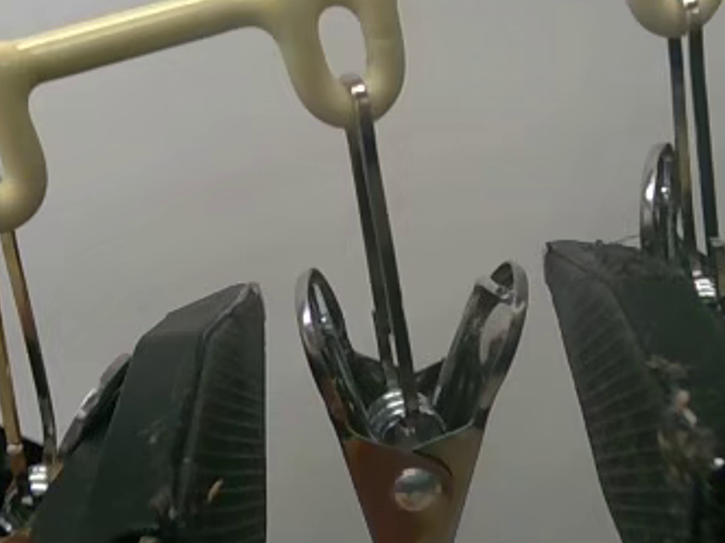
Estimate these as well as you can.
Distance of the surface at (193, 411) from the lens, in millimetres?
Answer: The surface at (193, 411) sits about 76 mm away.
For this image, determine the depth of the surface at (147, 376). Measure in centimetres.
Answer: It's about 8.2 cm away.
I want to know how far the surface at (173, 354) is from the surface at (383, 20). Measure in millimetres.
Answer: Just about 70 mm.
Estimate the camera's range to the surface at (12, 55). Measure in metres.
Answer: Somewhere near 0.117 m.
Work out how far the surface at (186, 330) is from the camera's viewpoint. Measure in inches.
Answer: 3.6 in.
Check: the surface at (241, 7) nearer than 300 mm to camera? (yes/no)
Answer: Yes.
